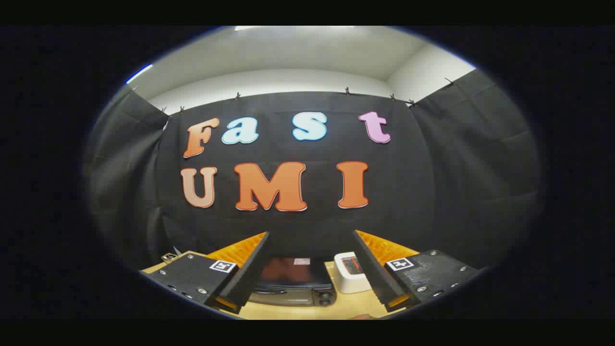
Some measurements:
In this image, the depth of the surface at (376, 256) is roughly 0.09 m.
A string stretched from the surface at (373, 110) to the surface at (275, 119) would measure 0.62 m.
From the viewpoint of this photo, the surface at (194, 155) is 0.77 m away.
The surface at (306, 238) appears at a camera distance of 0.75 m.
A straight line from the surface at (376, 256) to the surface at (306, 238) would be 0.73 m long.
